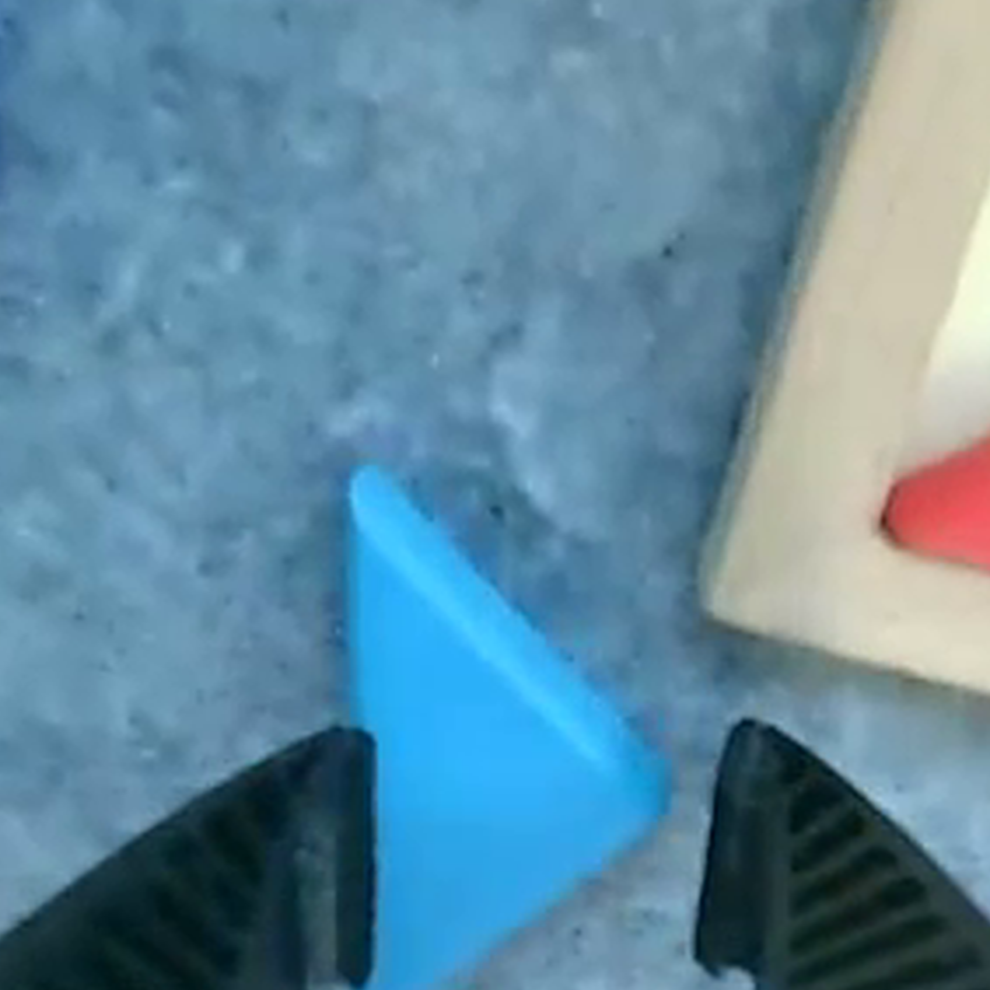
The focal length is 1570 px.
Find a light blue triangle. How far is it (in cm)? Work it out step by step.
Position in the image: (522, 785)
Endpoints: (378, 751), (644, 747)
Span in pixels = √((644 − 378)² + (751 − 747)²) = 266 px
Actual span ≈ 2.1 cm
Distance from the camera = focal length × actual span / span in pixels = 1570 × 2.1 / 266 = 12.4 cm
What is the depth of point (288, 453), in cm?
11.9
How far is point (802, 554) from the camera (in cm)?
11.0
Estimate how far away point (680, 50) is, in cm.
10.8
